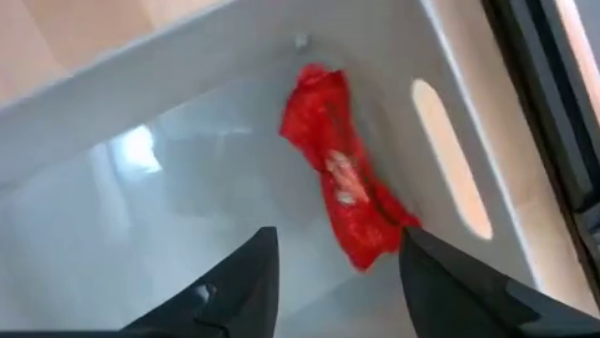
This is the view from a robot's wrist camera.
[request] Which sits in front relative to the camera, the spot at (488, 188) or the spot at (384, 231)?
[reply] spot at (488, 188)
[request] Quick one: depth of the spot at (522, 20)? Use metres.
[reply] 0.174
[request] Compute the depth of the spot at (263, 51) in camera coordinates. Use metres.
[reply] 0.169
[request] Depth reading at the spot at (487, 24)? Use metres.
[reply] 0.189
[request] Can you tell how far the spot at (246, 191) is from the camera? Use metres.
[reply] 0.186
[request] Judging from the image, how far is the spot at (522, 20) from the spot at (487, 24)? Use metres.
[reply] 0.017
